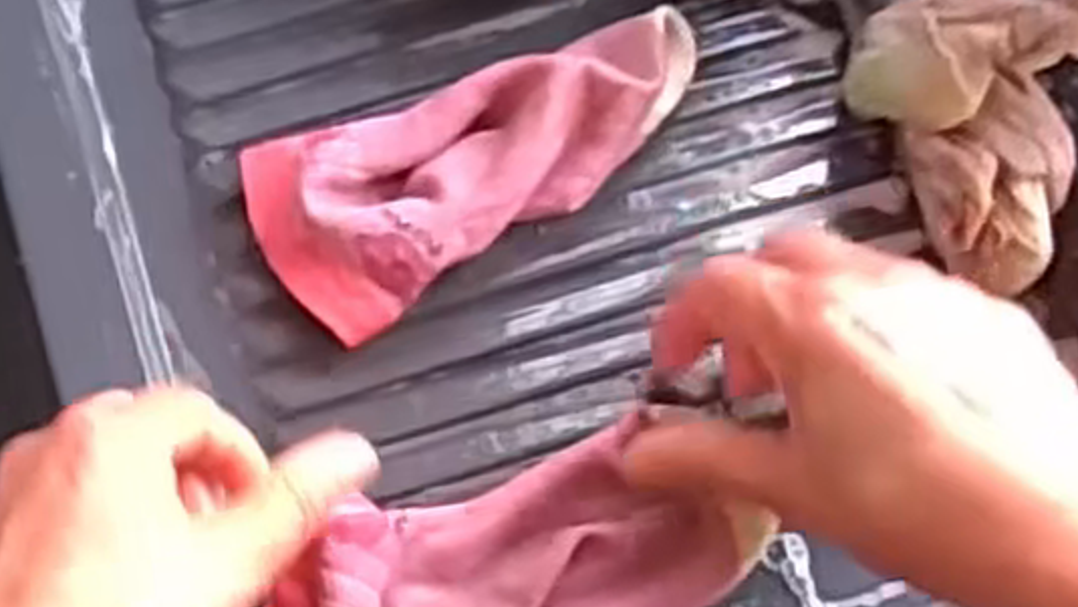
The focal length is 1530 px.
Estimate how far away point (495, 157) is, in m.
0.463
